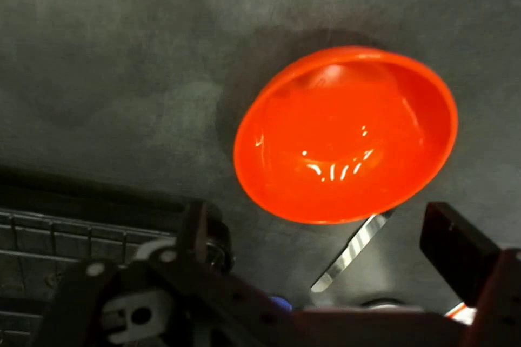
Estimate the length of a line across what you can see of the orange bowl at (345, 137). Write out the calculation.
Physical span ≈ 14.6 cm
Edge pixels: (235, 135), (455, 135)
Apparent span = 455 - 235 = 220 px
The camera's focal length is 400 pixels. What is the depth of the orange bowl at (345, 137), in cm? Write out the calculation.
Depth = focal length × physical span / apparent span = 400 × 14.6 / 220 = 26.5 cm
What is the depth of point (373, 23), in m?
0.247
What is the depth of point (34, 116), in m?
0.283
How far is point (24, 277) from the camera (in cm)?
36.9
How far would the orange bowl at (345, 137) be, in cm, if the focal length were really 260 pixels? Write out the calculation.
Depth = focal length × physical span / apparent span = 260 × 14.6 / 220 = 17.3 cm
